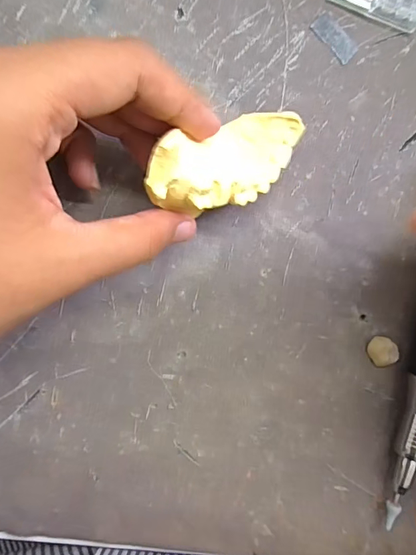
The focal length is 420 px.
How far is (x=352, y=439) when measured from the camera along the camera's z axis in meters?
0.193

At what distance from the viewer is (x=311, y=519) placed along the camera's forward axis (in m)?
0.189

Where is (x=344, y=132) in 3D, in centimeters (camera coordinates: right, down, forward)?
(6.3, -6.7, 19.1)

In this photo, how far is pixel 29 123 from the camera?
99 mm

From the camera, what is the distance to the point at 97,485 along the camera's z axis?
0.565 feet

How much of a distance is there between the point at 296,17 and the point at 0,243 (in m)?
0.164

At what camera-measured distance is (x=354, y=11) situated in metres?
0.192

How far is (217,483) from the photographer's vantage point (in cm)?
18.1

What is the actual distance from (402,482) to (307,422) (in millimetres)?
49

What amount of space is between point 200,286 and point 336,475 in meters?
0.108

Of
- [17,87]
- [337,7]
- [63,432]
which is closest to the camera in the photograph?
[17,87]

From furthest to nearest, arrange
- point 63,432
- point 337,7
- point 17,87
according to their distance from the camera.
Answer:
1. point 337,7
2. point 63,432
3. point 17,87

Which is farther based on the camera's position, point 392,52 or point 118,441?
point 392,52

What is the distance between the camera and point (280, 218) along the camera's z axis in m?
0.186

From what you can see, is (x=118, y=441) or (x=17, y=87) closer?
(x=17, y=87)

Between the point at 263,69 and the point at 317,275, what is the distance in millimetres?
95

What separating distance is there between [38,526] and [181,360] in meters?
0.088

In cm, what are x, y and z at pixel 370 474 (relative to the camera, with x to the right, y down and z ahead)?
(7.6, 9.2, 19.5)

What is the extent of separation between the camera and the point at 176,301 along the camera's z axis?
178mm

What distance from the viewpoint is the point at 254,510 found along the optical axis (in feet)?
0.606

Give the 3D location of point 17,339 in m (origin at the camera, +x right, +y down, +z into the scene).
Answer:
(-0.076, 0.025, 0.167)

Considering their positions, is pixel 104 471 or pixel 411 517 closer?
pixel 104 471
